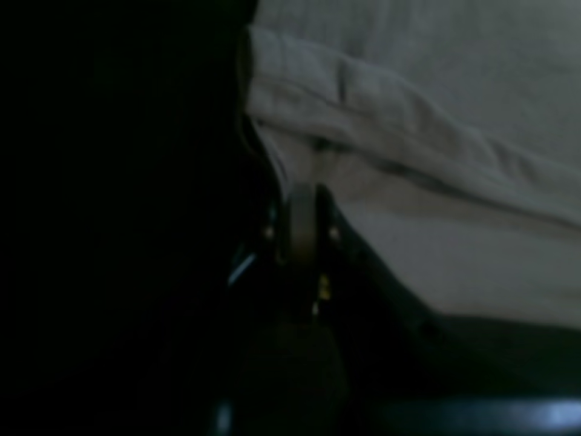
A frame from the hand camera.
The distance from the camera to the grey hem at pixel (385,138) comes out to 0.14 m.
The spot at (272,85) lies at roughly 0.12 m from the camera.
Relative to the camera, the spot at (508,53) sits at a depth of 0.17 m.
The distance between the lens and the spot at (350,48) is 0.14 m.
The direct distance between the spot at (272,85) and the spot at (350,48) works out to 0.04 m.
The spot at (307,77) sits 0.13 m from the camera.
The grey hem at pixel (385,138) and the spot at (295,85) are 0.04 m apart.
